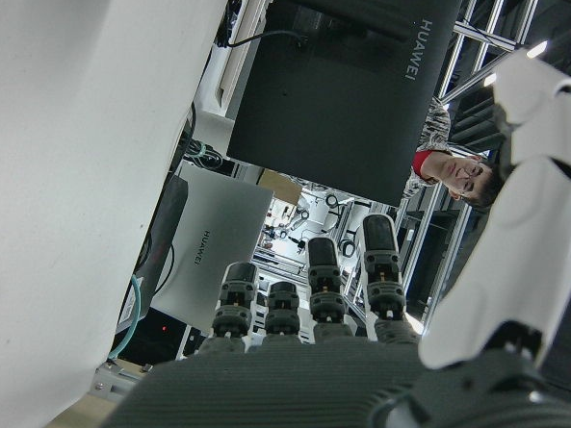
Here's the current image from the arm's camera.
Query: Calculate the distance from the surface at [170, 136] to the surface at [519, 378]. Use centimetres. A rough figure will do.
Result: 51
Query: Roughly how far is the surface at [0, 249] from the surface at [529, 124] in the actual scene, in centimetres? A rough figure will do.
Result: 29
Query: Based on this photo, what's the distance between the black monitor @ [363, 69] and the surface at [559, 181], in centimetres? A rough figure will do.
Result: 73
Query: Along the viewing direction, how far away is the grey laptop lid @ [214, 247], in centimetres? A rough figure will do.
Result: 91
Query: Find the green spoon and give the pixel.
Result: not visible
